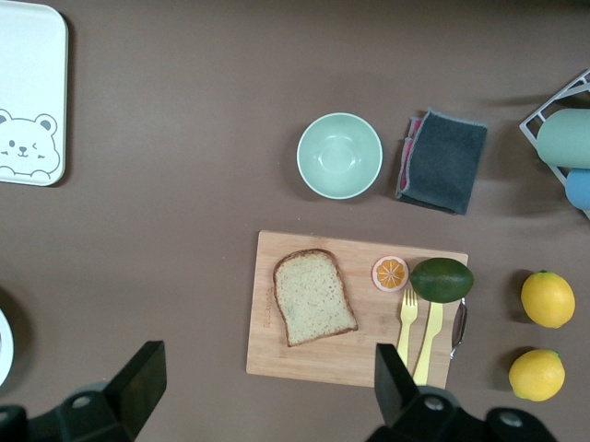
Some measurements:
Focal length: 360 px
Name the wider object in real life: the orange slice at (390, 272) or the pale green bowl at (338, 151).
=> The pale green bowl.
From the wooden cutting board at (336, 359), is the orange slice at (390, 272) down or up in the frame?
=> Up.
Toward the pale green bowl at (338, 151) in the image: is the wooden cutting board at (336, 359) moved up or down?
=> Up.
